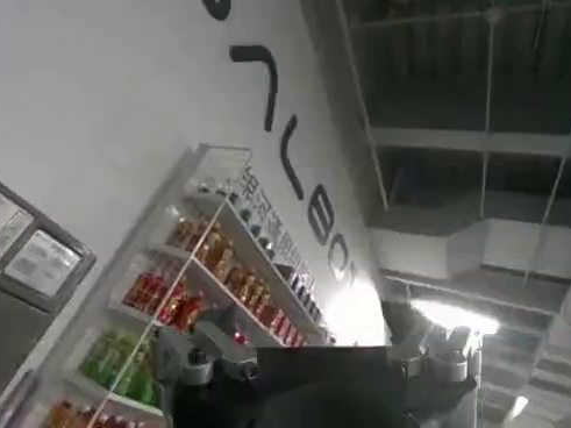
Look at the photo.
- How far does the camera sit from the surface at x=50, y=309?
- 2.4 ft
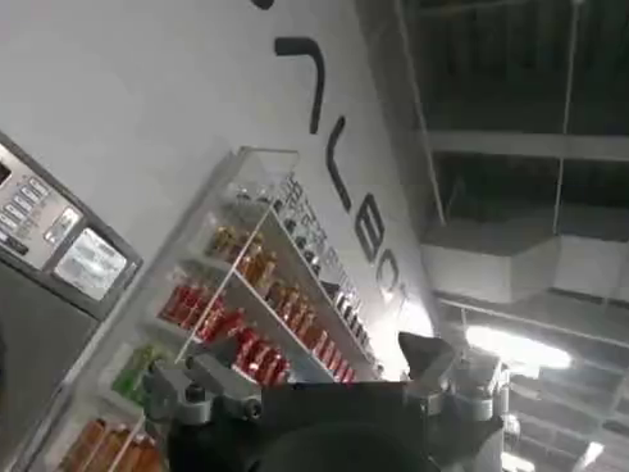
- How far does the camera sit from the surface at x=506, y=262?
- 15.5 ft
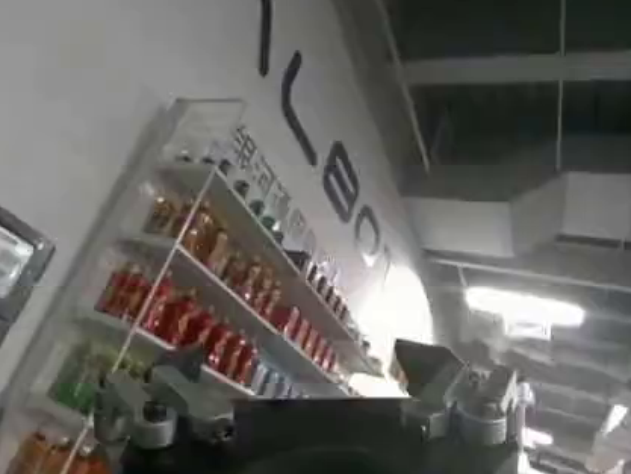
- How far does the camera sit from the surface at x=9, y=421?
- 5.3 ft
